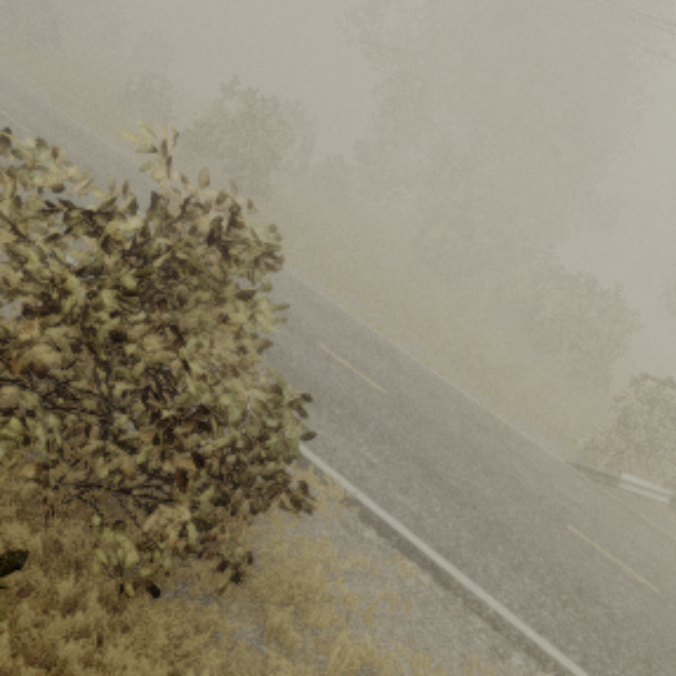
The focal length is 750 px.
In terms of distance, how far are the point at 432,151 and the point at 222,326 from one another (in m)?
31.8

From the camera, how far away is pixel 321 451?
1090 centimetres

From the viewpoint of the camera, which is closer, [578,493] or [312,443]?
[312,443]

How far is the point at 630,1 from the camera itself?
30.8 metres

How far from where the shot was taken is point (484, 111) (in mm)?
30153

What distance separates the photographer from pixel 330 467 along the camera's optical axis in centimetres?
1058

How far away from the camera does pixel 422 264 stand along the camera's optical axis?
31.6 m

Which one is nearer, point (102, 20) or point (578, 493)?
point (578, 493)

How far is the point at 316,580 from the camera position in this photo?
768 centimetres

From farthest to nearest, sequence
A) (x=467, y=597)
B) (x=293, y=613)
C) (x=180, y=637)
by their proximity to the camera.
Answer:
(x=467, y=597)
(x=293, y=613)
(x=180, y=637)

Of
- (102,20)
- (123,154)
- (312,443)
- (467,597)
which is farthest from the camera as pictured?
(102,20)

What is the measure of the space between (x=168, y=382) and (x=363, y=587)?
3.48 metres

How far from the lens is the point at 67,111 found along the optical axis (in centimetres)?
2571

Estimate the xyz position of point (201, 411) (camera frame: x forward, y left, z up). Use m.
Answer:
(5.31, 0.89, -0.50)

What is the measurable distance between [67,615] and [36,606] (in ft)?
2.39

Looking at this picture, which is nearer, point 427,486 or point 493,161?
point 427,486

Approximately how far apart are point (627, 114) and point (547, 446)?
2461 cm

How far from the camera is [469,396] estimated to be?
17.1m

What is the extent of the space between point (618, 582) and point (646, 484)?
4795 mm

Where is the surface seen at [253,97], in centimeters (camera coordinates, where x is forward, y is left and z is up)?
(2602, 265, 807)

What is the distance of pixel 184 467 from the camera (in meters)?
5.98

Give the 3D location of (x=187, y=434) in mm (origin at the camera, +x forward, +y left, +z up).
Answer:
(6255, 1156, -778)

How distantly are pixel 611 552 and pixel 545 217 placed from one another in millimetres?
23522
